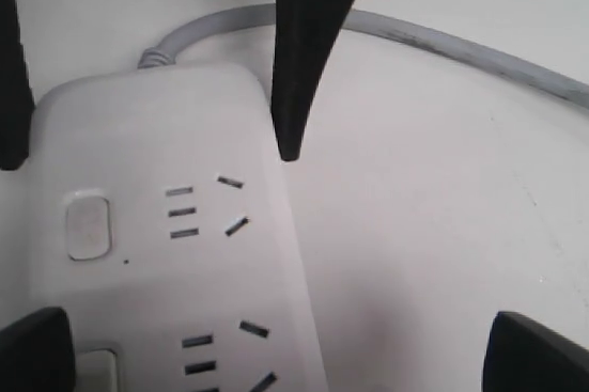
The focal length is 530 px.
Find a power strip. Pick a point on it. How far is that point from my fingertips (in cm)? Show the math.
Where the fingertips would meet: at (278, 373), depth: about 12.0 cm
Power strip: at (164, 249), depth: about 13.0 cm
Forward = object depth - fingertip depth = 13.0 - 12.0 = 1.0 cm
Right of the fingertips: about -2.8 cm
Down from the fingertips: about -2.8 cm
Total distance = sqrt(forward^2 + right^2 + down^2) = sqrt(1.0^2 + (-2.8)^2 + (-2.8)^2) = 4.1 cm
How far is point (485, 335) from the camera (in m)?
0.154
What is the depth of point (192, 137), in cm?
14.2
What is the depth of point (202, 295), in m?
0.126
